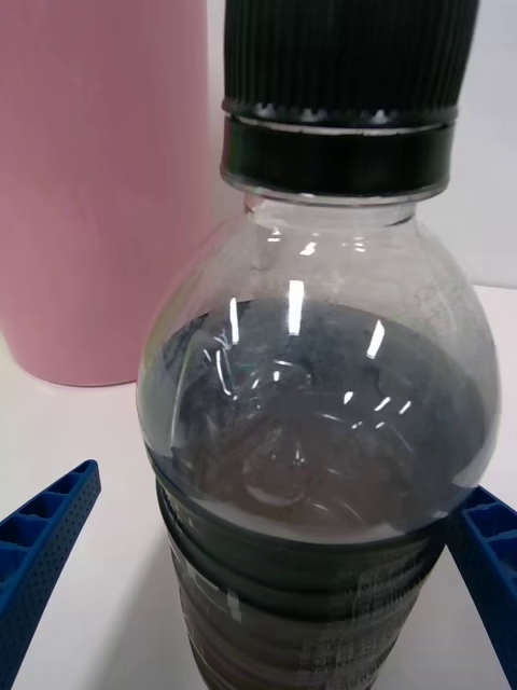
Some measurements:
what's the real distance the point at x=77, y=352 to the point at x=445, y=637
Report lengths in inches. 8.9 in
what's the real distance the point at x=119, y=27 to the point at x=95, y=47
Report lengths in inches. 0.5 in
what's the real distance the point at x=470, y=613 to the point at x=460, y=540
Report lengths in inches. 3.3 in
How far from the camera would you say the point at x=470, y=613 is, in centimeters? 16.1 cm
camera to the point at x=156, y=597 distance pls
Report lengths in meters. 0.165 m
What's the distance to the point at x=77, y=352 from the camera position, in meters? 0.251 m
